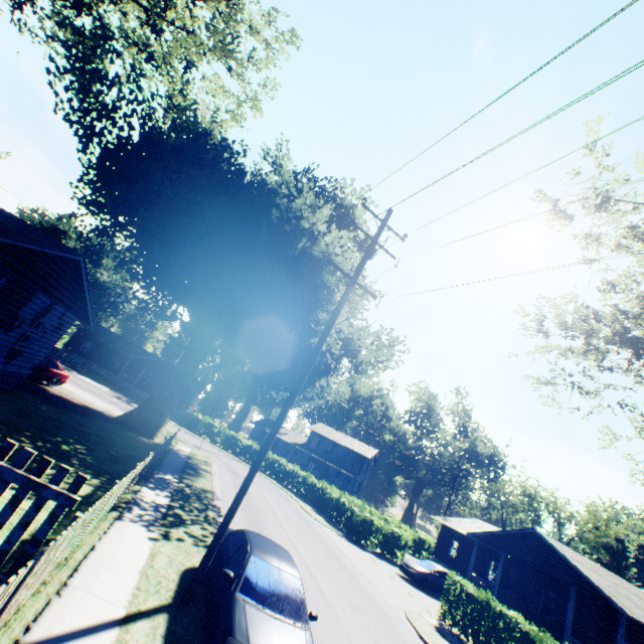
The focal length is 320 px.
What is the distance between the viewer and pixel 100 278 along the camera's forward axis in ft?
189

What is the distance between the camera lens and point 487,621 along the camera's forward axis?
14.8m

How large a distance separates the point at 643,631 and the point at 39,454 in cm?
3294

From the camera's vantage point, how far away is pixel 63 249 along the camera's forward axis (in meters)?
13.4

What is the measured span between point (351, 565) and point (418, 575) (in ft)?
22.9

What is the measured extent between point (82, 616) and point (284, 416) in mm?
4823

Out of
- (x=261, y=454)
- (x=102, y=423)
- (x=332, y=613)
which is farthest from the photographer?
(x=102, y=423)

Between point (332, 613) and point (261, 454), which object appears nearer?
point (261, 454)

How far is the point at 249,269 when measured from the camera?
66.5 feet

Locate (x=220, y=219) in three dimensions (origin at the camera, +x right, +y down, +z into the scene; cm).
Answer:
(-561, -566, 1786)

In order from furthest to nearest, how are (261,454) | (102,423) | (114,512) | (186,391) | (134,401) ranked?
(186,391) → (134,401) → (102,423) → (114,512) → (261,454)

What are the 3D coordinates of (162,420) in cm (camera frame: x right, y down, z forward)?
(-1135, 698, 2292)

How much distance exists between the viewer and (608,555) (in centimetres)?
7206

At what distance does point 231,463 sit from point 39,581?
28399 mm

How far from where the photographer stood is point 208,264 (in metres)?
21.1

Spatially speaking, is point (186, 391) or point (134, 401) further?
point (186, 391)

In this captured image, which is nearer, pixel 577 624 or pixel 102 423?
pixel 102 423

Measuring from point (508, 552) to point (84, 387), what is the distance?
36783 mm

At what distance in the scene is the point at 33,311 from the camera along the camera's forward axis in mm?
14359

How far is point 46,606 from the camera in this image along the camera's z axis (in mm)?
4988

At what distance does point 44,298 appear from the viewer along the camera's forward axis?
14539 mm

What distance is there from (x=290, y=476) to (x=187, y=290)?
27598 millimetres

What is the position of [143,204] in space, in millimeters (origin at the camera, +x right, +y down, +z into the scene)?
(-10236, -6718, 18453)
